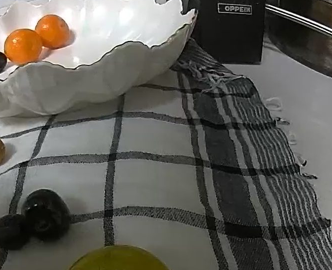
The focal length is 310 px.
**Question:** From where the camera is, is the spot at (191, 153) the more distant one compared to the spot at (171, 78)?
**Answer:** No.

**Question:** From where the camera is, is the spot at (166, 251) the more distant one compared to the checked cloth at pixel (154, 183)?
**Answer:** No.

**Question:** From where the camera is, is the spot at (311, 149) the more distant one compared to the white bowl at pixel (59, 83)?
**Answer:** Yes.

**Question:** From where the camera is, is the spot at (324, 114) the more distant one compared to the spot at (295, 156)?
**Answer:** Yes.

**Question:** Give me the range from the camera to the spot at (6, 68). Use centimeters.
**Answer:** 33.0 cm.

